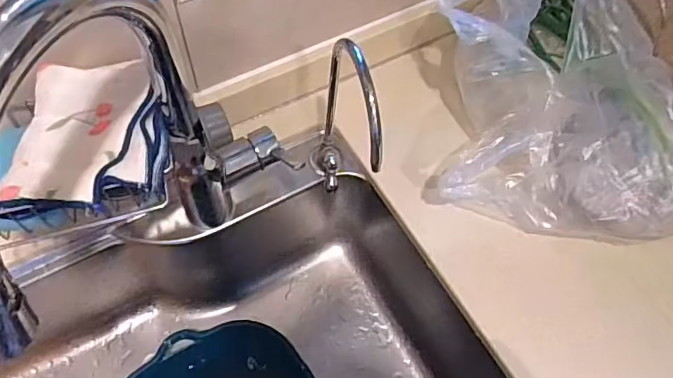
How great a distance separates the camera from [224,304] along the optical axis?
0.742 m

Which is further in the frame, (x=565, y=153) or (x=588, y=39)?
(x=565, y=153)

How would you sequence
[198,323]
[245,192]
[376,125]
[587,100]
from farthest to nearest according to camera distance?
1. [198,323]
2. [245,192]
3. [587,100]
4. [376,125]

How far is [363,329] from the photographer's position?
734 millimetres

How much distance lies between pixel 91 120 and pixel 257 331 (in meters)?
0.337

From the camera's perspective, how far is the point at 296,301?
755 millimetres

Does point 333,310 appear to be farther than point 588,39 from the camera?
Yes

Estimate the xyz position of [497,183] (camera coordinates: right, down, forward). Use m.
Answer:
(0.167, -0.006, 0.565)

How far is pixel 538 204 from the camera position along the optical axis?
0.556 metres

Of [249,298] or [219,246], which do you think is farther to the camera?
[249,298]

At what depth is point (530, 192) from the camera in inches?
22.09

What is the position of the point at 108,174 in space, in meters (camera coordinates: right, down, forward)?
(-0.183, -0.012, 0.416)

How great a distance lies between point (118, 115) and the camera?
44.9cm

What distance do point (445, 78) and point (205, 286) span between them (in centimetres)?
41.9

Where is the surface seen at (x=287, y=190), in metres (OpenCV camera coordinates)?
(-0.057, 0.001, 0.611)

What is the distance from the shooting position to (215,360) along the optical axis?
65.2 cm

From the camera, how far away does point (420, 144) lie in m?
0.636

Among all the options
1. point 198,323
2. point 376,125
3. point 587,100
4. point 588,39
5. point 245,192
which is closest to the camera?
point 376,125

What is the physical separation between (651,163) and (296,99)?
0.394 m

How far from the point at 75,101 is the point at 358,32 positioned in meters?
0.354

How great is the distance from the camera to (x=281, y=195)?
612mm

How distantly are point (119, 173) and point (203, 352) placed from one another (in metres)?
0.313

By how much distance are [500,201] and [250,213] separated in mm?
276
